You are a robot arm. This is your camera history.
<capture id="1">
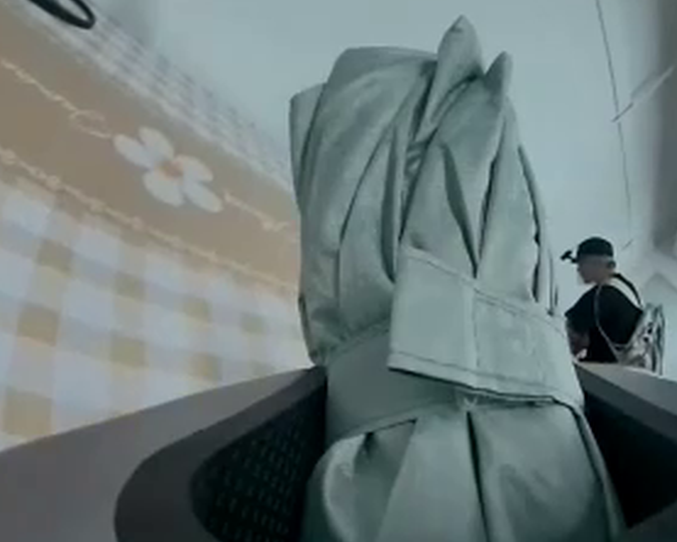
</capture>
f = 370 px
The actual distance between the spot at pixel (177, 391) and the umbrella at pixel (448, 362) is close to 28.1 centimeters.
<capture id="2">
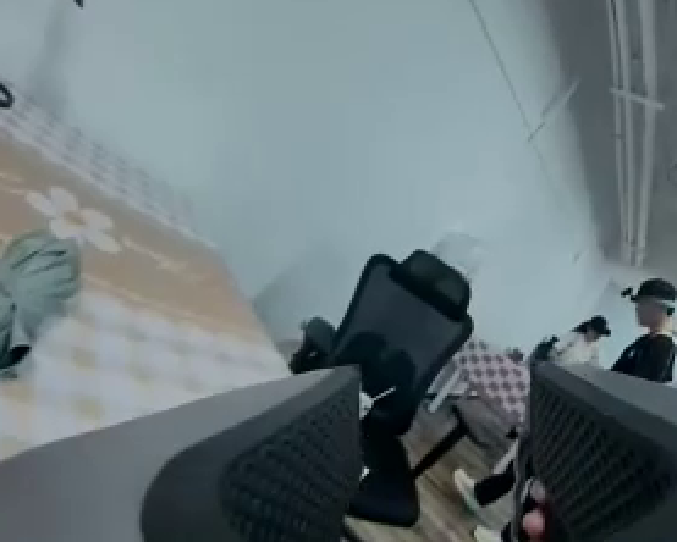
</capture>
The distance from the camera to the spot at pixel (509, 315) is 256.6 centimeters.
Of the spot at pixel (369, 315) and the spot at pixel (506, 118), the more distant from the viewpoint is the spot at pixel (506, 118).
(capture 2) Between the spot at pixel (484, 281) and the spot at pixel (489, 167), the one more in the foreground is the spot at pixel (489, 167).
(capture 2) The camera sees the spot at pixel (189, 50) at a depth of 88.2 centimeters.
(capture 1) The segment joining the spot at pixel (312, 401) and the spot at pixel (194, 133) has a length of 64.1 centimeters.
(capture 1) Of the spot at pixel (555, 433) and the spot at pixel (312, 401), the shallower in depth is the spot at pixel (555, 433).
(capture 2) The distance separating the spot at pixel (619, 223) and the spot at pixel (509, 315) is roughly 147.0 centimeters.
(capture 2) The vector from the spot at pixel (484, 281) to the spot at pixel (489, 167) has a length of 79.2 centimeters.
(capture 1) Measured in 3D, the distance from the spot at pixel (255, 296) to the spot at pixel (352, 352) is 37.6 centimeters.
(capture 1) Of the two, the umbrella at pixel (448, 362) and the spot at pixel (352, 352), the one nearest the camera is the umbrella at pixel (448, 362).
